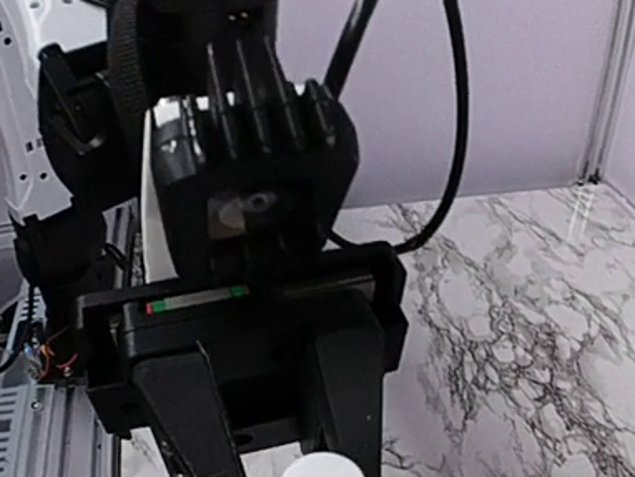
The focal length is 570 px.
distance camera pixel 78,293
[a] 9.7 inches
[b] 20.6 inches
Answer:
[b]
How far is pixel 167,175 from me, looking through this camera?
[a] 3.5 inches
[b] 1.8 inches
[c] 14.0 inches
[d] 7.0 inches
Answer:
[a]
Does pixel 268,32 appear deeper in the image than pixel 213,163?
[a] No
[b] Yes
Answer:
[b]
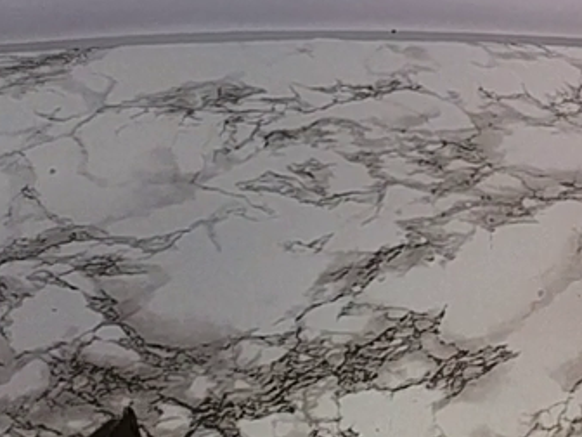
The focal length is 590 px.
distance camera pixel 352,380
[a] 23.4 inches
[b] 41.2 inches
[c] 7.6 inches
[d] 13.3 inches
Answer:
[d]
How far is pixel 496,302 from me, looking through this camera?
[a] 9.8 inches
[b] 6.4 inches
[c] 23.1 inches
[d] 15.1 inches
Answer:
[d]
Does pixel 139,71 appear deeper in the image than pixel 537,299?
[a] No
[b] Yes
Answer:
[b]
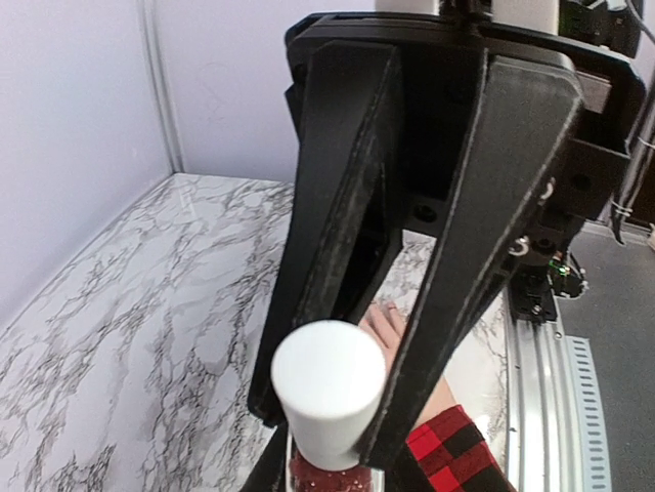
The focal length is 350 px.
distance camera pixel 351,137
[a] 2.5 inches
[b] 1.1 inches
[c] 0.5 inches
Answer:
[a]
How far is pixel 415,473 from me, looking through this camera?
[a] 1.1 inches
[b] 2.5 inches
[c] 5.3 inches
Answer:
[b]
Does pixel 514,226 appear deeper in the image than pixel 154,477?
[a] Yes
[b] No
Answer:
[b]
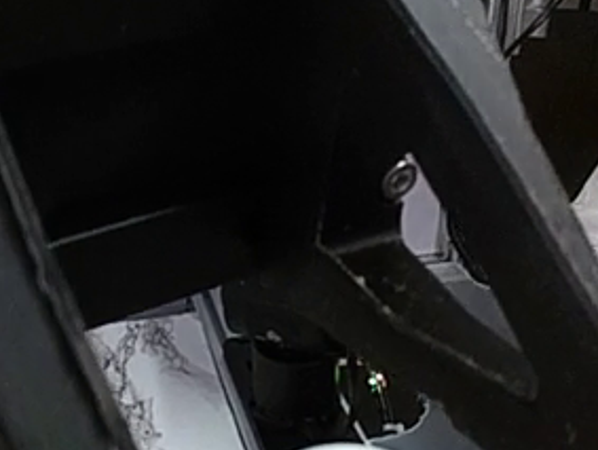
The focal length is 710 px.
distance camera pixel 353,87
[a] 7.8 inches
[b] 3.7 inches
Answer:
[b]
How far is pixel 218,370 from me, looking through this camera?
[a] 22.2 inches
[b] 47.1 inches
Answer:
[a]
Does pixel 415,432 appear deeper in the image than pixel 575,282?
[a] Yes
[b] No
Answer:
[a]
